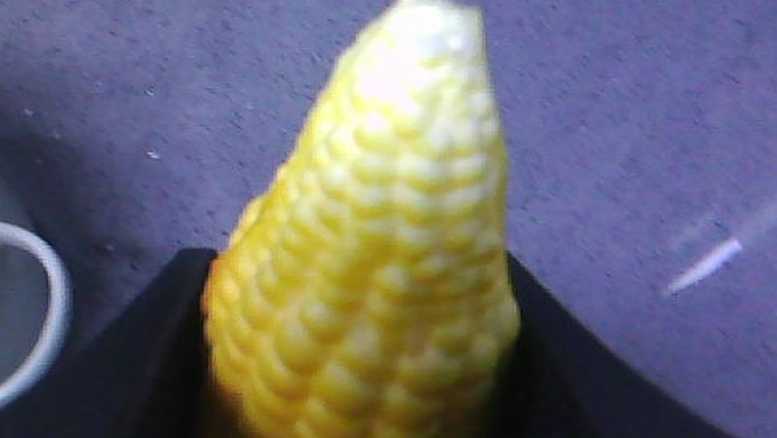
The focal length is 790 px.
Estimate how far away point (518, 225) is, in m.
0.45
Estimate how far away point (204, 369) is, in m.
0.10
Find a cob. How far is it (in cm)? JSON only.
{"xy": [359, 304], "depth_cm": 8.6}
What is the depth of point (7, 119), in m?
0.46
